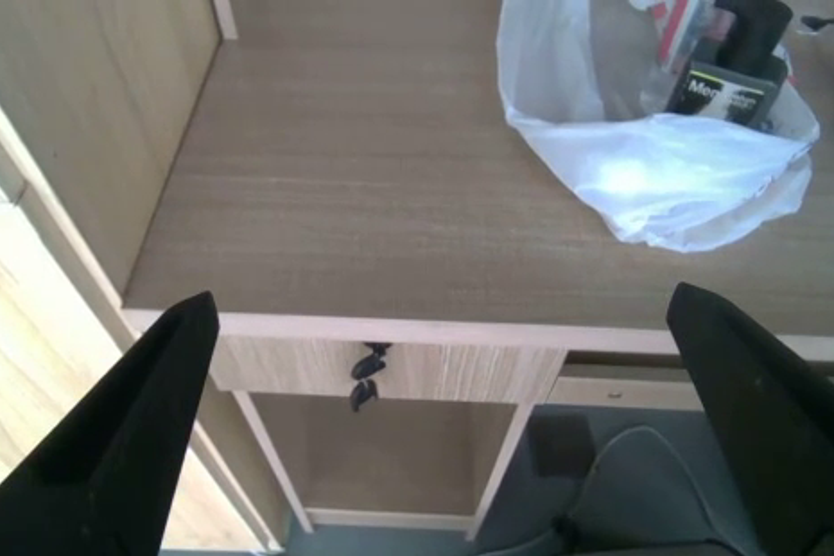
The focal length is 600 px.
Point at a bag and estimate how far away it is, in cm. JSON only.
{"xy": [686, 178], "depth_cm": 38.8}
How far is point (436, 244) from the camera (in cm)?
42.7
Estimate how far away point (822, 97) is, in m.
0.534
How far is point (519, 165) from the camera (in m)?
0.475
